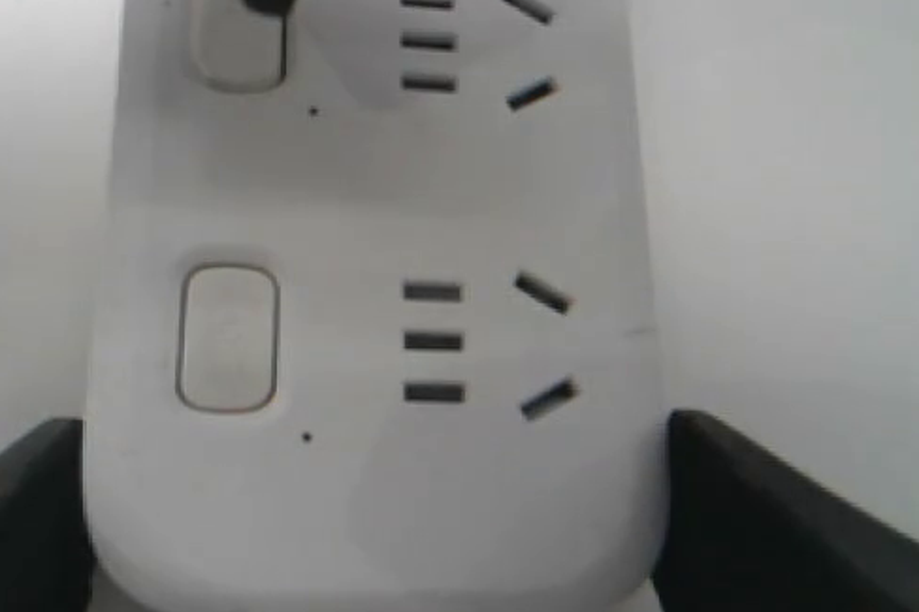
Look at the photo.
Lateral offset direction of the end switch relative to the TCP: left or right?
Left.

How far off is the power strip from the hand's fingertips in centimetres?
1.7cm.

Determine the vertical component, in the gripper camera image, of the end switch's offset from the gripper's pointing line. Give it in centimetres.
2.7cm up.

